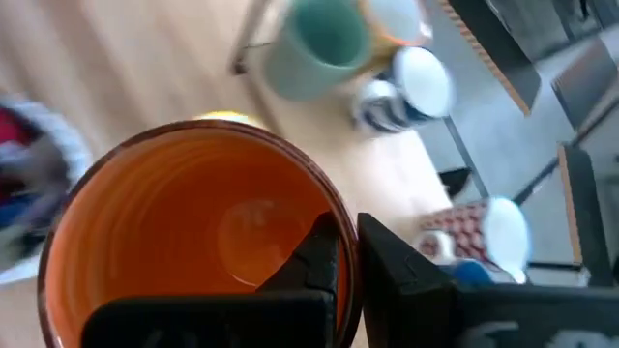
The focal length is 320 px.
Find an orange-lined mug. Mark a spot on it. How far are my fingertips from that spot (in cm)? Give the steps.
Where the fingertips would meet: at (346, 228), depth ≈ 10.9 cm
Orange-lined mug: at (198, 202), depth ≈ 13.0 cm
Ahead = object depth − fingertip depth = 13.0 − 10.9 = 2.1 cm
Right of the fingertips ≈ -5.9 cm
Down from the fingertips ≈ -0.7 cm
Distance = √(ahead² + right² + down²) = √(2.1² + (-5.9)² + (-0.7)²) = 6.3 cm
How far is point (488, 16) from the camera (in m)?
2.529
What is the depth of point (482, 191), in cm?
193.3
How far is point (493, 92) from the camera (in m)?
2.258
